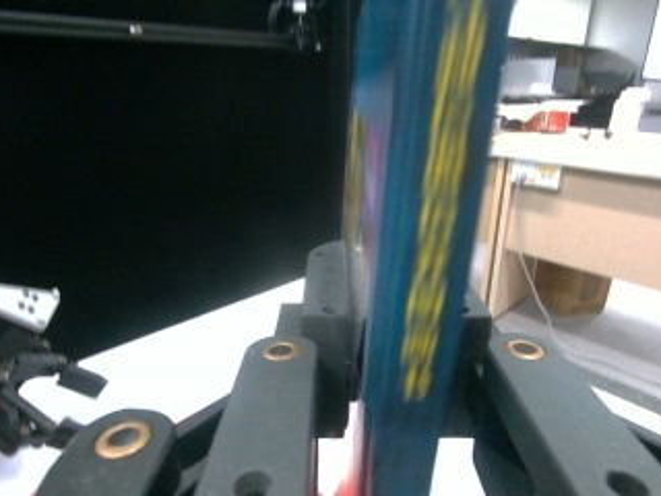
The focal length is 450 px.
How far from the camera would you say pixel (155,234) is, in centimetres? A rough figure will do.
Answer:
127 centimetres.
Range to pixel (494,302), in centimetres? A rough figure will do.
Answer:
182 centimetres.
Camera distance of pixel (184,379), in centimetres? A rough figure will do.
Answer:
47 centimetres.
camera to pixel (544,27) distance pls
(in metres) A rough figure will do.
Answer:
3.92 metres.
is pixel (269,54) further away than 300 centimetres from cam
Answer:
No.
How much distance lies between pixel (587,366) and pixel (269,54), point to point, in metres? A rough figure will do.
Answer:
1.48 metres.
